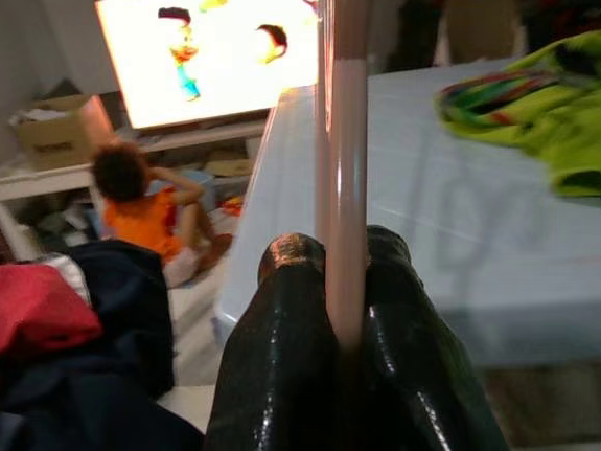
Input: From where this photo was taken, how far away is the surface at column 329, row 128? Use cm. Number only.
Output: 6.8
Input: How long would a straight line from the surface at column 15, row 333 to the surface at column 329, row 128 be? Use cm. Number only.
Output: 42.0
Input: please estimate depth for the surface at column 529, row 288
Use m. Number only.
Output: 0.229
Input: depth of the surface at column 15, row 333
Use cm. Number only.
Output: 37.9
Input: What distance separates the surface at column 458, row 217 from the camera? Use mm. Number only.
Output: 307
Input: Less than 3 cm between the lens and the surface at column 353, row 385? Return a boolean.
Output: false
